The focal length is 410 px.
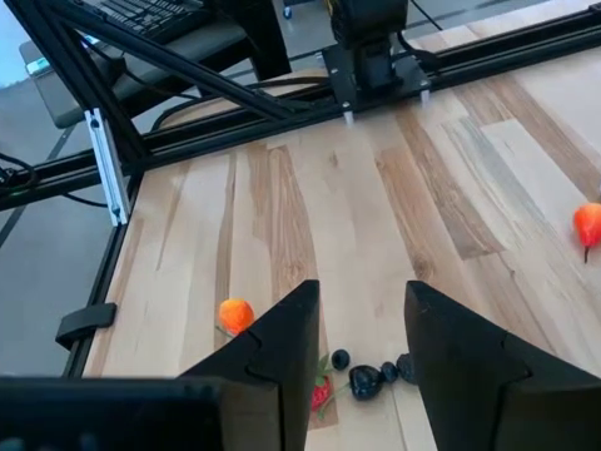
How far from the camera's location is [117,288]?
1.474ft

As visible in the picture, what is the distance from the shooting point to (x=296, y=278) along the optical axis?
0.393 metres

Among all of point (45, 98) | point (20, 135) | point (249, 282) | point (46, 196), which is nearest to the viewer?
point (249, 282)

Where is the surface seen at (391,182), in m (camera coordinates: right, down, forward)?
(0.102, -0.048, 0.450)

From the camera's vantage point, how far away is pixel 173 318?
39.9 cm

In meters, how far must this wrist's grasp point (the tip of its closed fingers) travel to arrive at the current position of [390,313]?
0.245

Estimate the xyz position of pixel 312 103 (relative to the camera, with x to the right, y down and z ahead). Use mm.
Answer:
(17, -170, 568)

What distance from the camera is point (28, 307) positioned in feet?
5.637

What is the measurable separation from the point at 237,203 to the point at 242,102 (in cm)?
14.6

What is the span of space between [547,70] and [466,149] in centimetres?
19.2

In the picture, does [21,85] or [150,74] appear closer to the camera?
[150,74]

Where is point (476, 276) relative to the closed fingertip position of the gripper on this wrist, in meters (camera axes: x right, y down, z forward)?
(0.135, 0.025, 0.233)

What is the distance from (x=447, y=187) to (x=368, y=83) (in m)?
0.207

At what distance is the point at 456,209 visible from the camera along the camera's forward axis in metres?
0.397

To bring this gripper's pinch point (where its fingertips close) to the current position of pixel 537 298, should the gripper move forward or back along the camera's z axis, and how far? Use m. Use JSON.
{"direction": "forward", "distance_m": 0.203}

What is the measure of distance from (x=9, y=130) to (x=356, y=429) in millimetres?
3652

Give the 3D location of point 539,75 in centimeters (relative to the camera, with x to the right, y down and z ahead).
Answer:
(31.3, -19.6, 51.2)

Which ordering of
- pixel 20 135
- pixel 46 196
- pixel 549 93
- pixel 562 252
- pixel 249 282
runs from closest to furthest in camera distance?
1. pixel 562 252
2. pixel 249 282
3. pixel 549 93
4. pixel 46 196
5. pixel 20 135

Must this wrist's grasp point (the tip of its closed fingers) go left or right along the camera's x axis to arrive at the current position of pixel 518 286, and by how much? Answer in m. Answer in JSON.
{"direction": "right", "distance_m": 0.163}

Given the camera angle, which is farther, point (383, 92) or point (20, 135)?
point (20, 135)

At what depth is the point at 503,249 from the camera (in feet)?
1.151

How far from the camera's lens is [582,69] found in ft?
1.633

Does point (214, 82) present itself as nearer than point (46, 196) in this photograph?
Yes

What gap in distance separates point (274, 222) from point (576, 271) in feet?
0.957

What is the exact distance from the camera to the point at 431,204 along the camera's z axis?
1.346ft

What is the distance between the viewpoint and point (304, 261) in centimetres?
40.5

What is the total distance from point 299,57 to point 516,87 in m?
2.396
